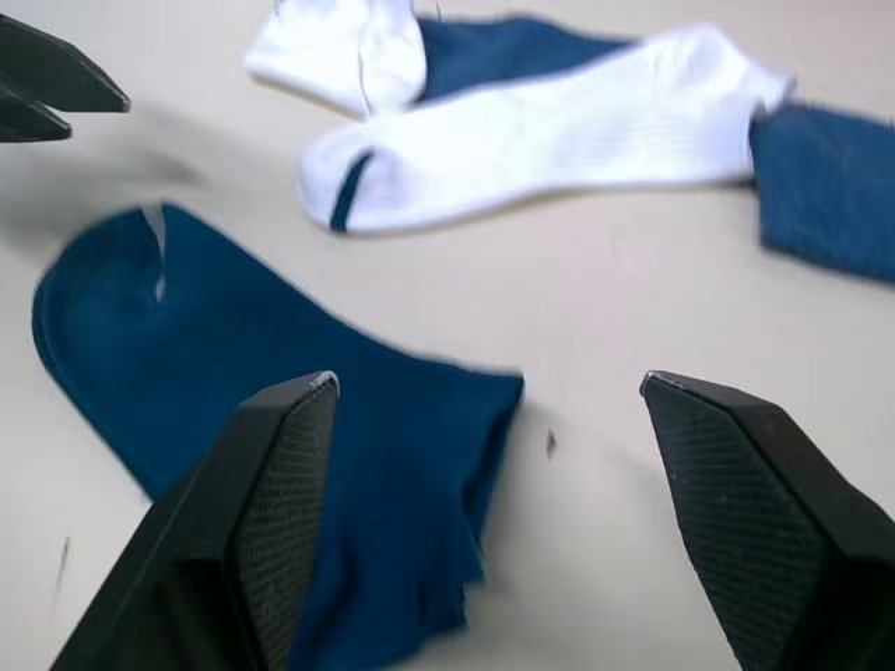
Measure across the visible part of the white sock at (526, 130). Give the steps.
Physical size: about 21.8 cm
Opposite edges: (300, 164), (788, 91)
Apparent size = sqrt((788 - 300)^2 + (164 - 91)^2) = 493 px
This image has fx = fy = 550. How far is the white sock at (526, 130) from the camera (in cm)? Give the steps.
Depth = focal length * physical size / apparent size = 550 * 21.8 / 493 = 24.3 cm
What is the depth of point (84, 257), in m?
0.225
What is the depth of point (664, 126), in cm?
24.1
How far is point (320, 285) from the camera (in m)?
0.217
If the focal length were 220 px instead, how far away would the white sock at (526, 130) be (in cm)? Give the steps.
Depth = focal length * physical size / apparent size = 220 * 21.8 / 493 = 9.7 cm
